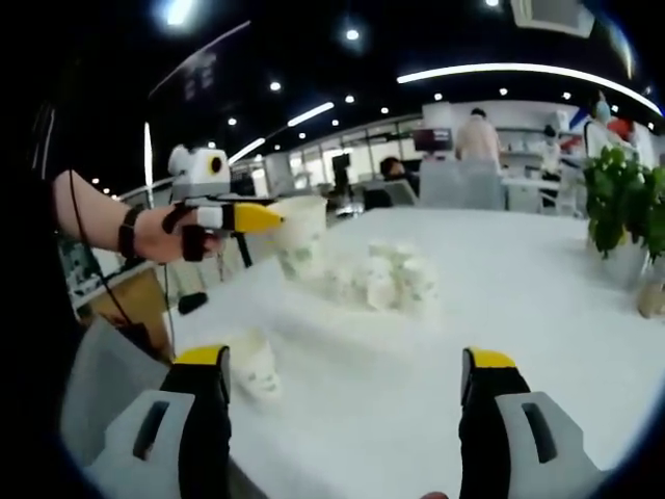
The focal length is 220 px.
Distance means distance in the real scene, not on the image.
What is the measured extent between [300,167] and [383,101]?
8.874 ft

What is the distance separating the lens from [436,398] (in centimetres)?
19.0

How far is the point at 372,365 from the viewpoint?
26.2cm

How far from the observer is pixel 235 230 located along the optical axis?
20.1 centimetres

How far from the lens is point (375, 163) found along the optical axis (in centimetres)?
545.8

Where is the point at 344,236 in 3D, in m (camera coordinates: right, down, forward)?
(0.005, -0.064, 0.856)

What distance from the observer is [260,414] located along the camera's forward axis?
0.659 feet

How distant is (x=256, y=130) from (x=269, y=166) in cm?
108.9

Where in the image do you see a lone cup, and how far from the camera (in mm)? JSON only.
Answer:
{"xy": [256, 366], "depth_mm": 198}

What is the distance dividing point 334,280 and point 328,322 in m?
0.08

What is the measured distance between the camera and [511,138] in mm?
3093

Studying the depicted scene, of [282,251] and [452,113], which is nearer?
[282,251]

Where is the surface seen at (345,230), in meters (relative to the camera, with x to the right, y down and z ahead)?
(0.010, -0.098, 0.949)

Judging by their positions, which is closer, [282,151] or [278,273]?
[278,273]

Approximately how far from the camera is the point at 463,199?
3.225 feet

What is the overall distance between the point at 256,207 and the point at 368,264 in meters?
0.26

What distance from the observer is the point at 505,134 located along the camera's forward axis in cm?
315.5

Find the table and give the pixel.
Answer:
(540, 313)

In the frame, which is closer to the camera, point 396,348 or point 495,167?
point 396,348

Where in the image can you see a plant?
(624, 203)
